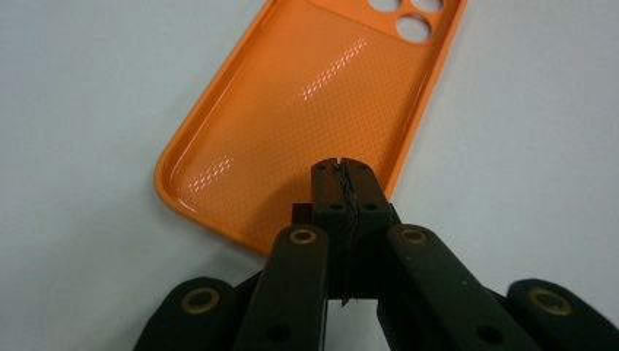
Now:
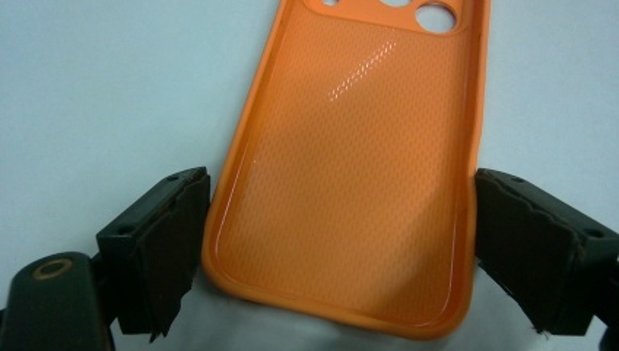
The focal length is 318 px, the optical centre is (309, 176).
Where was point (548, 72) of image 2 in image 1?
[500, 67]
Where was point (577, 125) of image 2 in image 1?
[524, 111]
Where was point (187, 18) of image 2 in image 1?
[182, 20]
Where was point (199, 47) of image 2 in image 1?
[195, 48]
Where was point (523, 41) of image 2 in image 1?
[479, 41]
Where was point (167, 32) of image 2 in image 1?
[163, 34]
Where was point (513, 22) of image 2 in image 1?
[470, 24]
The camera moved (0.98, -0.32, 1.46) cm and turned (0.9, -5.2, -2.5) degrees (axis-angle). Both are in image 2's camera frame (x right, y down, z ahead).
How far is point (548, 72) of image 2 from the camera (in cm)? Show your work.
Same point in image 1: (500, 67)
Lens distortion: small
With the camera's turn undone = (500, 67) rotated by (-0.9, 5.2, 2.5) degrees = (545, 75)
Parallax in x = 545 - 548 = -3 px, too small to triangulate
Depth by eye ≈ 12.0 cm
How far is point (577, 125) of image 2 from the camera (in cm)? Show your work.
Same point in image 1: (524, 111)
Lens distortion: small
With the camera's turn undone = (524, 111) rotated by (-0.9, 5.2, 2.5) degrees = (571, 123)
Parallax in x = 571 - 577 = -6 px, too small to triangulate
Depth by eye ≈ 11.2 cm
